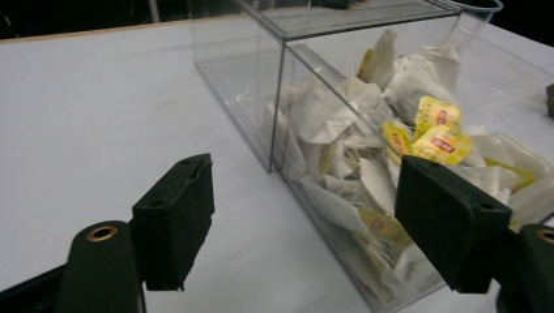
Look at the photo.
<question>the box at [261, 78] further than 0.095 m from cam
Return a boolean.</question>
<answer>true</answer>
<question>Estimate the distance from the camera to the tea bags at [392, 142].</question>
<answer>0.170 m</answer>
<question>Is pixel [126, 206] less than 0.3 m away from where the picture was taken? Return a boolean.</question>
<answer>true</answer>
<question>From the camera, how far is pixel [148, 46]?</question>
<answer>0.360 m</answer>
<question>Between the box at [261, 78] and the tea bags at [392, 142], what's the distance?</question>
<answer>0.092 m</answer>
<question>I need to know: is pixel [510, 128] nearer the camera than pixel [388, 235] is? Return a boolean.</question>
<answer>false</answer>
